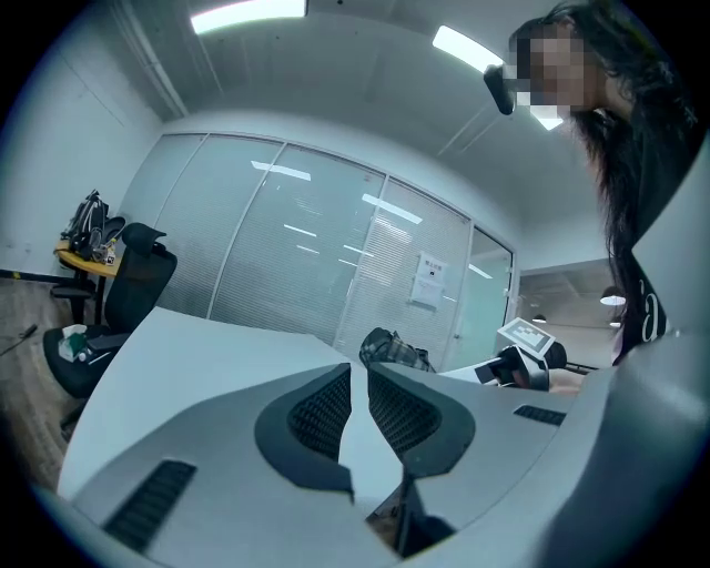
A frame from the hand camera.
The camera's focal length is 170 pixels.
How much distance lies between the spot at pixel [371, 201] and the spot at pixel [223, 367], point to point? In m, please.
Best guess: 1.53 meters.
Taking depth into account, what's the distance between the spot at pixel [419, 325] and the spot at pixel [304, 335]? In m, please.
I'd say 0.99 meters.
Where along the depth axis is the spot at pixel [492, 307], counting from the camera? In m, please.
Its depth is about 1.73 meters.
Determine the distance from the spot at pixel [492, 307] to the spot at pixel [425, 214]. In m, please.
Somewhere around 1.41 meters.
If you measured from the camera, would the spot at pixel [227, 241] or the spot at pixel [371, 201] be closer?
The nearer one is the spot at pixel [227, 241].
Distance of the spot at pixel [223, 367] from the lens? In m, please.
The depth is 0.41 meters.
What's the z-distance of the spot at pixel [304, 335] from the camera? In m, please.
Approximately 1.11 meters.
